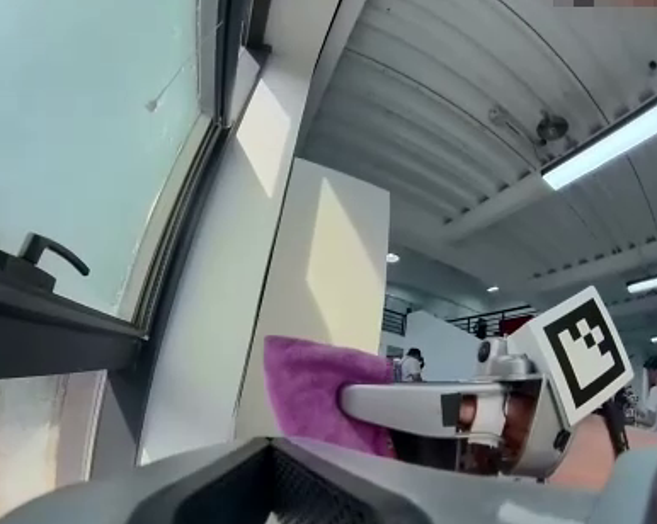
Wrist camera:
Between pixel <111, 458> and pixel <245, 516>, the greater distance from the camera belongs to pixel <111, 458>.
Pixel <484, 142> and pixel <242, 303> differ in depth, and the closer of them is pixel <242, 303>.
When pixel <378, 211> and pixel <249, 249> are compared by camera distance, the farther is pixel <378, 211>.
